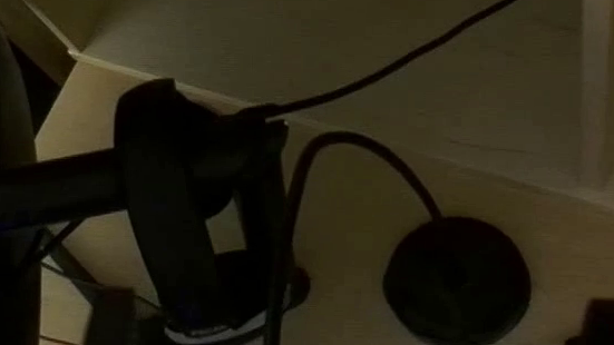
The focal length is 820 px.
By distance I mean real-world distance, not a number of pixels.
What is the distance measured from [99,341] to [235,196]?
0.47 m

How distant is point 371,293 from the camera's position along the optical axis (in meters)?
0.77

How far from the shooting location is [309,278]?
789mm

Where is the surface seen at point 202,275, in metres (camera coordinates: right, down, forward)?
(-0.070, 0.068, 0.535)

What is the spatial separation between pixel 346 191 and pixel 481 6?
0.782ft

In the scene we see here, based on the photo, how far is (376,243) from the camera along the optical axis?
78.9 centimetres

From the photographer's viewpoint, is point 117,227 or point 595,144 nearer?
point 595,144

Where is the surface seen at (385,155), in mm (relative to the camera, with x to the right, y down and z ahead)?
(74, -16, 809)

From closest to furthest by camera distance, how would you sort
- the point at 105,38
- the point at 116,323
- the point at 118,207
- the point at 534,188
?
the point at 116,323 < the point at 118,207 < the point at 534,188 < the point at 105,38

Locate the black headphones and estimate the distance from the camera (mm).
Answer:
[173, 236], 522 mm

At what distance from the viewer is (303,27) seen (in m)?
0.92

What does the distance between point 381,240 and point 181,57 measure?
0.34m

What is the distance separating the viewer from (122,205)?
0.53m

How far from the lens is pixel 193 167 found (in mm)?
531

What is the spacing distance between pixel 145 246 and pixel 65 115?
503 mm

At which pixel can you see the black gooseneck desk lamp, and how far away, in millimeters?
(458, 283), 731 millimeters

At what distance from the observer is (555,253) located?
2.432 feet

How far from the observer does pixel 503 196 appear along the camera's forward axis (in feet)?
2.55

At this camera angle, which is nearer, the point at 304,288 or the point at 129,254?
the point at 304,288
